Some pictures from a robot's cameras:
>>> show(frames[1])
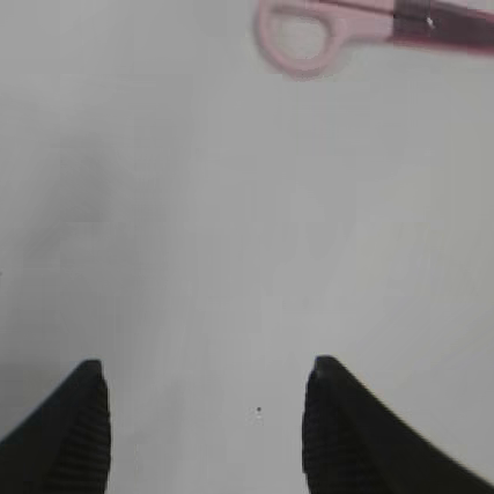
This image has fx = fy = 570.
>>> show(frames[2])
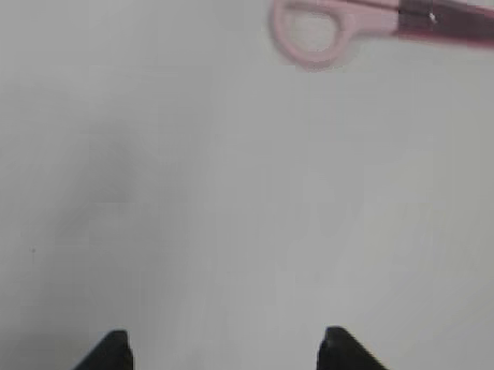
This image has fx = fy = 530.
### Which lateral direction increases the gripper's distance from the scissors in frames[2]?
left

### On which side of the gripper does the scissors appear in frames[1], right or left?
right

